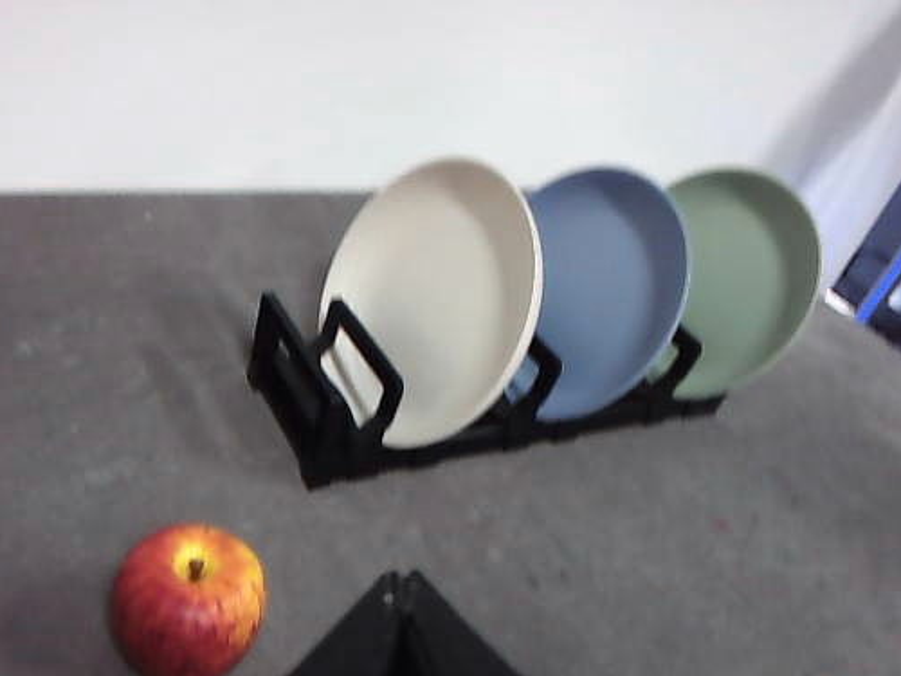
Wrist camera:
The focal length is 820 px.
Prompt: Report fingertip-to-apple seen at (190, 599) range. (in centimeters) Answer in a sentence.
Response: The apple seen at (190, 599) lies roughly 27.8 cm from the fingertips.

